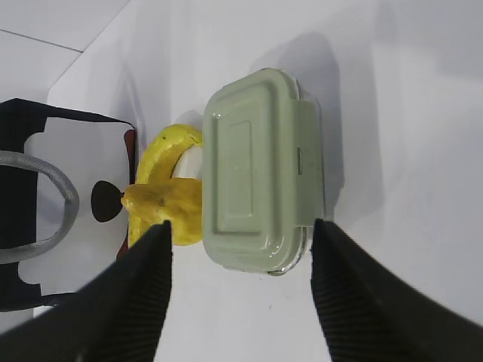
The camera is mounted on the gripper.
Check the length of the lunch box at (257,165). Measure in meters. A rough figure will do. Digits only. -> 0.14
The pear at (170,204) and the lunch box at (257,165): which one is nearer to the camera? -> lunch box
